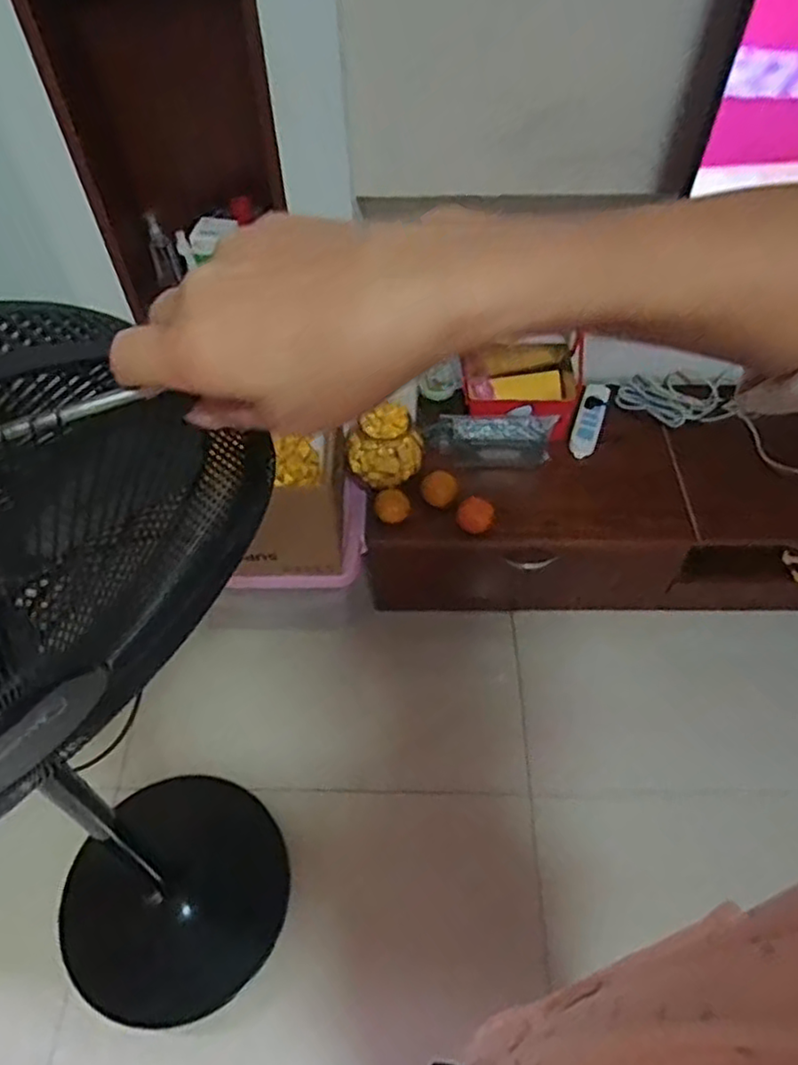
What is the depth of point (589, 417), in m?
1.434
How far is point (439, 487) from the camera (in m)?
1.289
